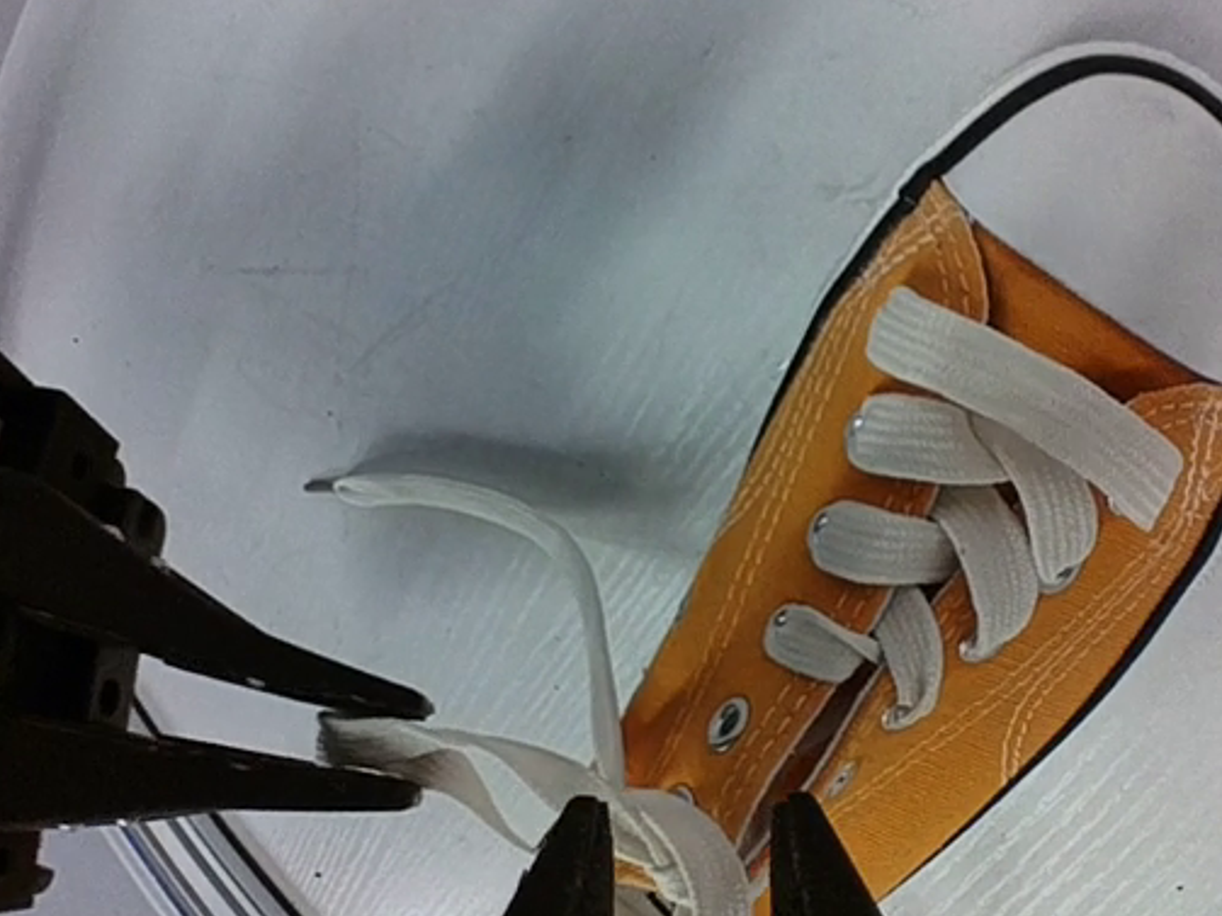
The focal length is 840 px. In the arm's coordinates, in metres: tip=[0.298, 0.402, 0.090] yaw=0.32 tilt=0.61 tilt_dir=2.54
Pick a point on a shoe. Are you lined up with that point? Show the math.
Shoe: pixel (1016, 438)
Going straight down, the gripper lands at: (779, 743)
Error right in the picture ≈ 0.033 m
Error up in the picture ≈ 0.046 m
Picture right, in the arm's axes = (cos(yaw), sin(yaw)) = (cos(0.32), sin(0.32)) = (0.949, 0.315)
Picture up, in the arm's axes = (-sin(yaw), cos(yaw)) = (-0.315, 0.949)
Move = error right × picture right + error up × picture up = 0.033 × (0.949, 0.315) + 0.046 × (-0.315, 0.949) = (0.017, 0.054) m
Goal = tip + move = (0.298, 0.402) + (0.017, 0.054) = (0.315, 0.456) m
Length of the move = √(0.017² + 0.054²) = 0.057 m
Lined up (within 0.02 m)? 0.057 ≥ 0.02, so no
